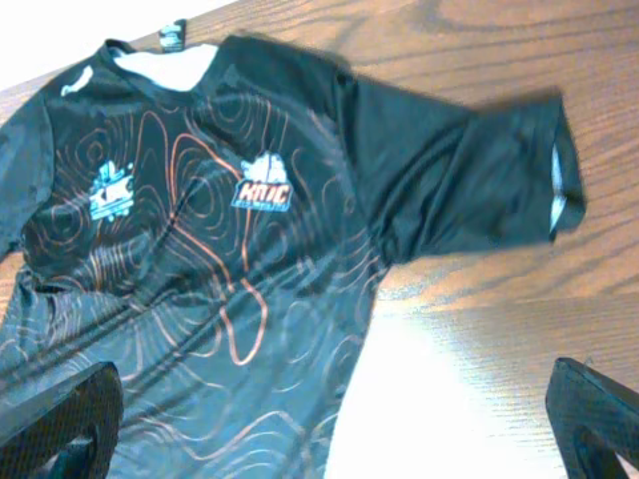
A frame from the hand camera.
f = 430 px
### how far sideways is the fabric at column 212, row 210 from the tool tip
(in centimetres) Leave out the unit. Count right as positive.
-13.3

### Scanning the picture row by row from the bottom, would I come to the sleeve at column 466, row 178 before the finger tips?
no

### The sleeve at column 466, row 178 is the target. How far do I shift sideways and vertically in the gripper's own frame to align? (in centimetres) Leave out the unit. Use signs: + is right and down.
[+11.5, +3.8]

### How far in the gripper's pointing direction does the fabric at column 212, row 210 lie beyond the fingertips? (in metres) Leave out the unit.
0.369

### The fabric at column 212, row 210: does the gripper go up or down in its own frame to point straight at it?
down

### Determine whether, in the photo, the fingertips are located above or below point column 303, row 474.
above

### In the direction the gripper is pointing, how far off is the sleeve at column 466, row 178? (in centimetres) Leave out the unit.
29.0

